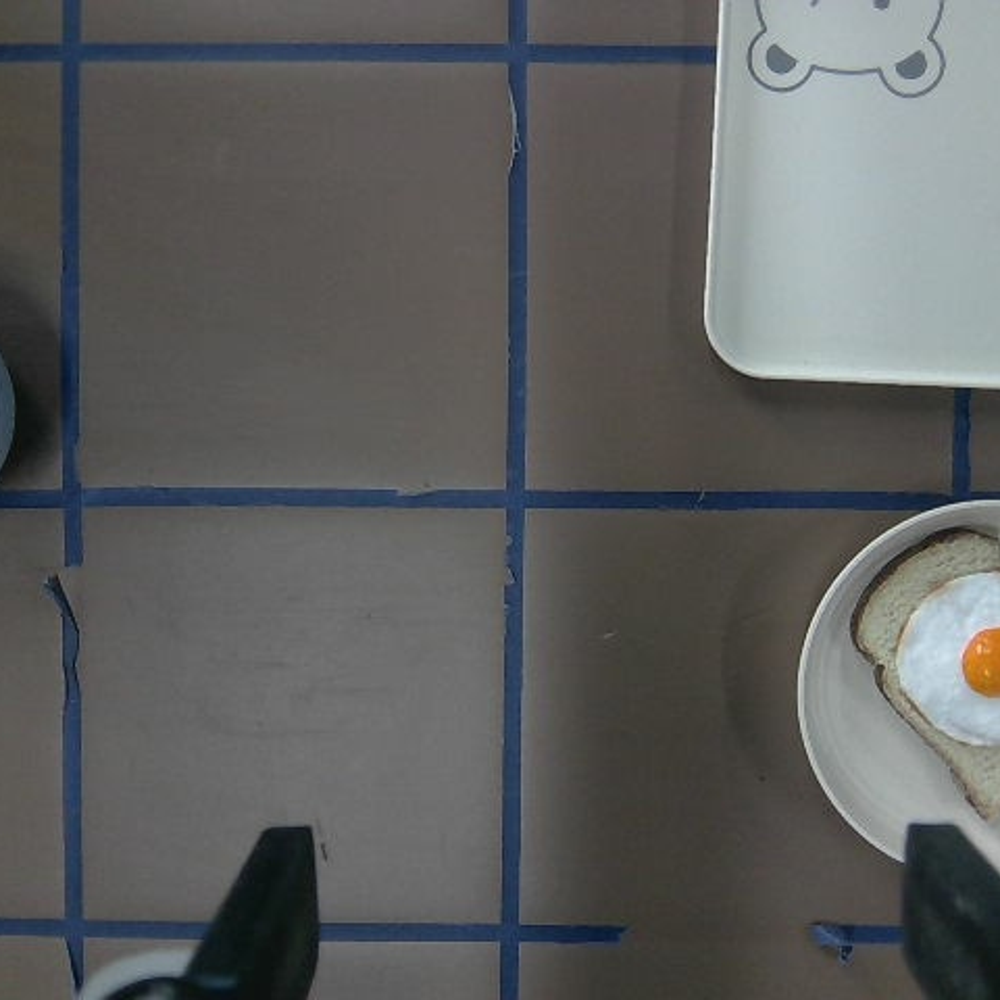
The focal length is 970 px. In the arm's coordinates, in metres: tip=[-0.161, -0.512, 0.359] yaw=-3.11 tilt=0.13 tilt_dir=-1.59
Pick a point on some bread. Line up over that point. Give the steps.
Bread: pixel (994, 776)
Spot straight below the gripper: (552, 619)
Offset right in the picture ≈ 0.230 m
Offset up in the picture ≈ -0.085 m
Picture right, in the arm's axes = (cos(yaw), sin(yaw)) = (cos(-3.11), sin(-3.11)) = (-1.000, -0.032)
Picture up, in the arm's axes = (-sin(yaw), cos(yaw)) = (0.032, -1.000)
Move = offset right × picture right + offset up × picture up = 0.230 × (-1.000, -0.032) + (-0.085) × (0.032, -1.000) = (-0.233, 0.078) m
New position = tip + move = (-0.161, -0.512) + (-0.233, 0.078) = (-0.394, -0.434) m
Length of the move = √((-0.233)² + 0.078²) = 0.246 m
Lined up before moving (within 0.02 m)? 0.246 ≥ 0.02, so no
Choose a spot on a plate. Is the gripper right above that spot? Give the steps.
Plate: pixel (880, 771)
Spot straight below the gripper: (552, 619)
Offset right in the picture ≈ 0.174 m
Offset up in the picture ≈ -0.086 m
Picture right, in the arm's axes = (cos(yaw), sin(yaw)) = (cos(-3.11), sin(-3.11)) = (-1.000, -0.032)
Picture up, in the arm's axes = (-sin(yaw), cos(yaw)) = (0.032, -1.000)
Move = offset right × picture right + offset up × picture up = 0.174 × (-1.000, -0.032) + (-0.086) × (0.032, -1.000) = (-0.177, 0.080) m
New position = tip + move = (-0.161, -0.512) + (-0.177, 0.080) = (-0.338, -0.432) m
Length of the move = √((-0.177)² + 0.080²) = 0.194 m
Lined up (within 0.02 m)? 0.194 ≥ 0.02, so no
